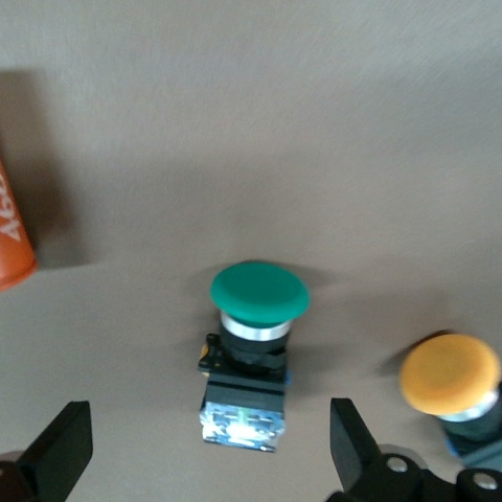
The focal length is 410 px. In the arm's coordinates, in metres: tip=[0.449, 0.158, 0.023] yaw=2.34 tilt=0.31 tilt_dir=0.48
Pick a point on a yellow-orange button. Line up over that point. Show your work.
Yellow-orange button: at (455, 382)
Where the gripper would land: (214, 404)
Gap right in the picture ≈ 0.097 m
Gap up in the picture ≈ 0.011 m
Picture right, in the arm's axes = (cos(yaw), sin(yaw)) = (cos(2.34), sin(2.34)) = (-0.696, 0.718)
Picture up, in the arm's axes = (-sin(yaw), cos(yaw)) = (-0.718, -0.696)
Move = gap right * picture right + gap up * picture up = 0.097 * (-0.696, 0.718) + 0.011 * (-0.718, -0.696) = (-0.075, 0.062) m
Goal = tip + move = (0.449, 0.158) + (-0.075, 0.062) = (0.374, 0.220) m
Distance to move = sqrt((-0.075)^2 + 0.062^2) = 0.097 m
Lined up before moving (within 0.02 m)? 0.097 >= 0.02, so no
